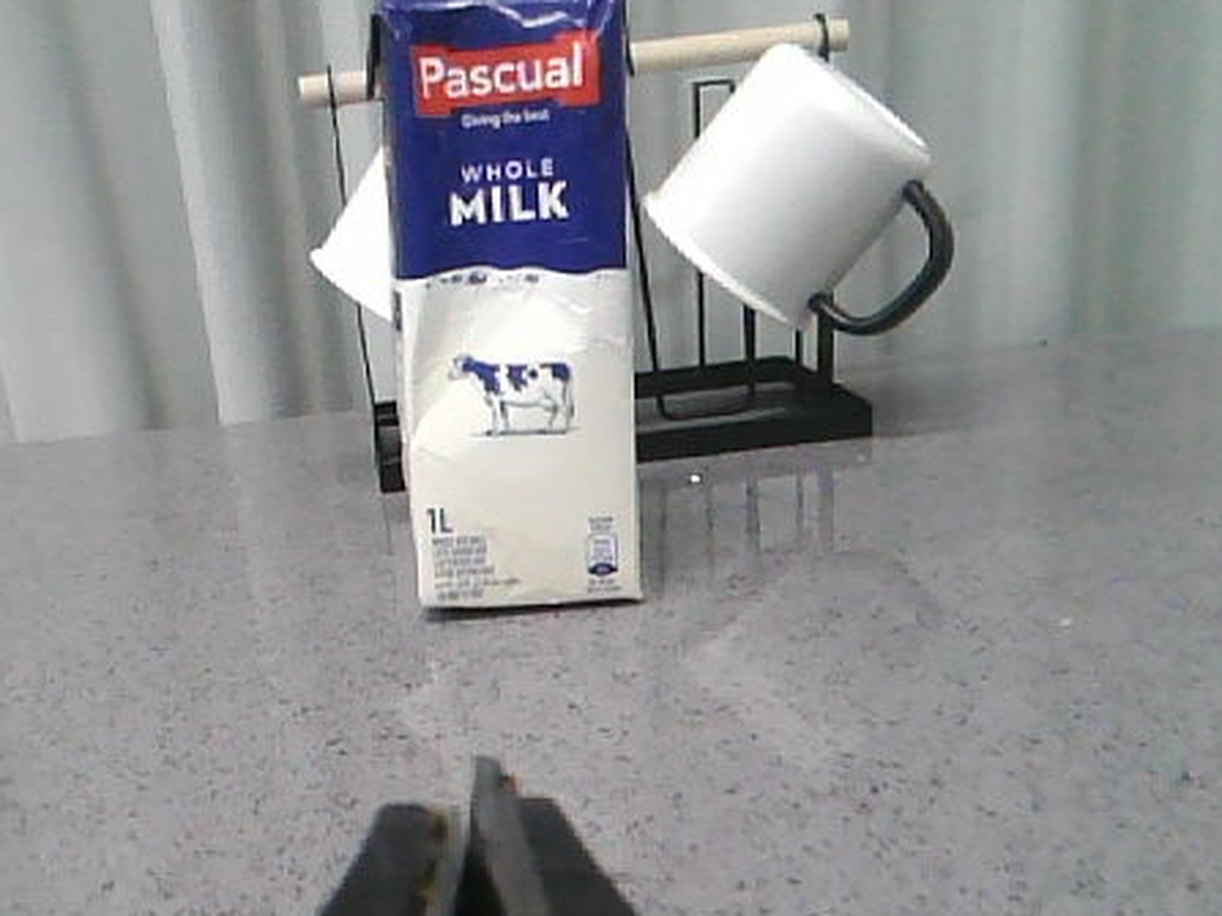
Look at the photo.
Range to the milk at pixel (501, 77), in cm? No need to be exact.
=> approximately 39cm
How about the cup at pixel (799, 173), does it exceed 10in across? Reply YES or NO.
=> NO
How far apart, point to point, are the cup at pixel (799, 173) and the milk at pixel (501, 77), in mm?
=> approximately 194mm
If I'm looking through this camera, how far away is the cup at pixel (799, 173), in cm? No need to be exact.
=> approximately 54cm
